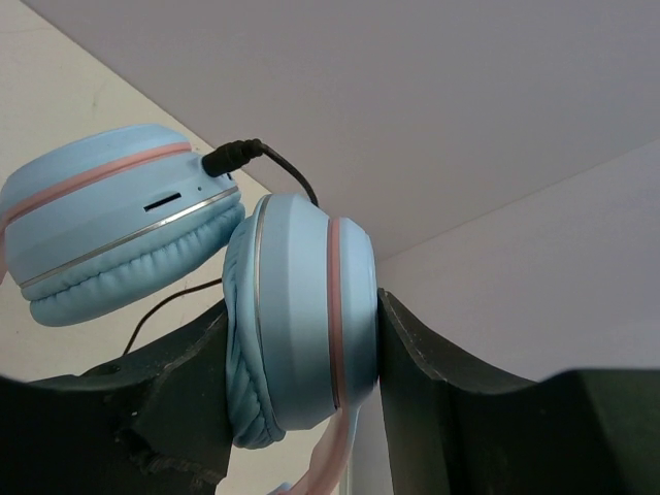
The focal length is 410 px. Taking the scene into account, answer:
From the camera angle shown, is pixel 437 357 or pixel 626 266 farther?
pixel 626 266

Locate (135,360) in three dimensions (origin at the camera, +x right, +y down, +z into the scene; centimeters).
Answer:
(-3.9, 2.1, 8.0)

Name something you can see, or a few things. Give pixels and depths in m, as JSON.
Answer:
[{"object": "headphones", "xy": [299, 320], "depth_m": 0.114}]

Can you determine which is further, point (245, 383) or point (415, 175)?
point (415, 175)

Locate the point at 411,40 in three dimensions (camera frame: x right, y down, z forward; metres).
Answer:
(0.091, -0.238, 0.449)

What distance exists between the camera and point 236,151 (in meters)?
0.138

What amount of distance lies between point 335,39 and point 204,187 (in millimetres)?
385

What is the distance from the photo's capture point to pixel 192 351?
0.086 metres

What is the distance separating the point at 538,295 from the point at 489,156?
203mm

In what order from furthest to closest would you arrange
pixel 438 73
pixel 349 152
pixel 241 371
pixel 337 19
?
pixel 349 152 > pixel 438 73 > pixel 337 19 > pixel 241 371

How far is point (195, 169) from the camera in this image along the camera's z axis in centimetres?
14.1

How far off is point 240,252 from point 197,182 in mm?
36

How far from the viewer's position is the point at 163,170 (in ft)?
0.441

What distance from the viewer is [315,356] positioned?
4.57 inches

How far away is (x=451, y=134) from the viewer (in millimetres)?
542

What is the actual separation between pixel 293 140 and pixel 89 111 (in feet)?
0.815

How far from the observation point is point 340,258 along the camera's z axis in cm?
12.4

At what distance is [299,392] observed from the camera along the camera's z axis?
0.389 feet
